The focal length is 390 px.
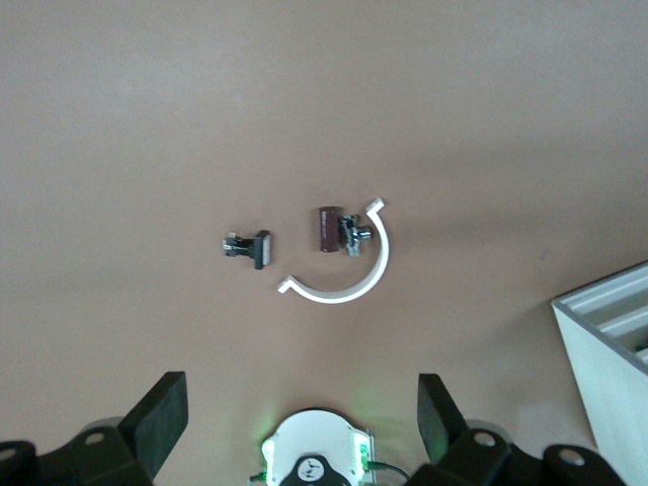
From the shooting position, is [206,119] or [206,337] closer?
[206,119]

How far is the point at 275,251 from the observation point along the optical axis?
578 mm

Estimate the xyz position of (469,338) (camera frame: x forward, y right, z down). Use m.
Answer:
(0.637, 0.231, 0.149)

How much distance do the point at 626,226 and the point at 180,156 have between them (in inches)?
25.72

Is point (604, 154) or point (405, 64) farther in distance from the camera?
point (604, 154)

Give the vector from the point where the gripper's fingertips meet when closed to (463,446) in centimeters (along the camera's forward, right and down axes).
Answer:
(-6.0, 4.7, -0.9)

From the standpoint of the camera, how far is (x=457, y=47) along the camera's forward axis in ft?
1.621

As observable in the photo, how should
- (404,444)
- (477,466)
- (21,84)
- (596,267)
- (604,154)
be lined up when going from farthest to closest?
(404,444)
(596,267)
(604,154)
(21,84)
(477,466)

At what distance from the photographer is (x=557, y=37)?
49.4 cm

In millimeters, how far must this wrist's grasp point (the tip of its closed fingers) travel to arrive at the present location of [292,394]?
535

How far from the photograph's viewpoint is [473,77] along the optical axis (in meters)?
0.506

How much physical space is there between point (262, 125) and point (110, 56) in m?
0.203

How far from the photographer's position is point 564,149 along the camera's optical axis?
541mm

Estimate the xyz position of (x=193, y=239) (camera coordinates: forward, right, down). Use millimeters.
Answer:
(569, -193, -11)

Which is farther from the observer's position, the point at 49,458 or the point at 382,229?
the point at 382,229

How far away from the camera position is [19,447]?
100 millimetres

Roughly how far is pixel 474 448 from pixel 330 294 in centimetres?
49.6

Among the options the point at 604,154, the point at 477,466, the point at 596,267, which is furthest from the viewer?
the point at 596,267

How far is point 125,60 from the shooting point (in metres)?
0.488

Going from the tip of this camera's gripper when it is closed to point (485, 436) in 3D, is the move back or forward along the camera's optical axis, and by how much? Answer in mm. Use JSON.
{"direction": "back", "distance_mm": 60}

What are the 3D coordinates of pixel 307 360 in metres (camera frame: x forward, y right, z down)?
(0.642, -0.033, 0.186)

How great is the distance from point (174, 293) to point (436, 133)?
0.446 m

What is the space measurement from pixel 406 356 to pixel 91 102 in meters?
0.587

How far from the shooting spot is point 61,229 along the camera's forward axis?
0.557 m

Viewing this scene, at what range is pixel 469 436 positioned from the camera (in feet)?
0.353

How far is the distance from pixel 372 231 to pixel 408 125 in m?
0.154

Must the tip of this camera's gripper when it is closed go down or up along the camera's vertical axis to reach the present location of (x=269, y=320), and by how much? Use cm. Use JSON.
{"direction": "down", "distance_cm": 5.2}
